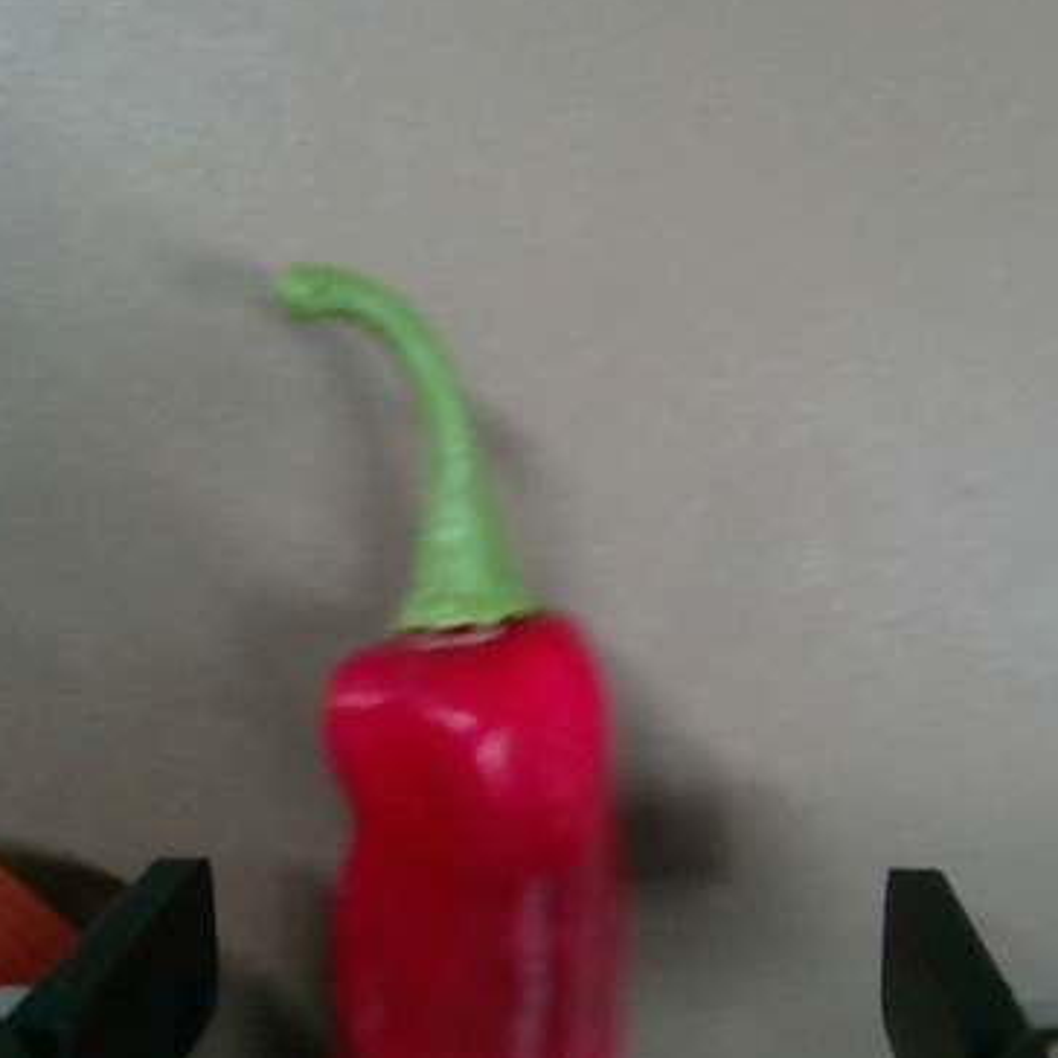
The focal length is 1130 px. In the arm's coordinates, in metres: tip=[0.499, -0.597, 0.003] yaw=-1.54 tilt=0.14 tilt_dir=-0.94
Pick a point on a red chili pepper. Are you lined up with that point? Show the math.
Red chili pepper: at (478, 908)
Going straight down, the gripper lands at: (554, 932)
Offset right in the image ~ -0.010 m
Offset up in the image ~ 0.017 m
Image right, in the arm's axes = (cos(yaw), sin(yaw)) = (cos(-1.54), sin(-1.54)) = (0.031, -1.000)
Image up, in the arm's axes = (-sin(yaw), cos(yaw)) = (1.000, 0.031)
Move = offset right * image right + offset up * image up = -0.010 * (0.031, -1.000) + 0.017 * (1.000, 0.031) = (0.017, 0.011) m
New position = tip + move = (0.499, -0.597) + (0.017, 0.011) = (0.516, -0.586) m
Length of the move = sqrt(0.017**2 + 0.011**2) = 0.02025 m
Lined up (within 0.02 m)? 0.02025 >= 0.02, so no
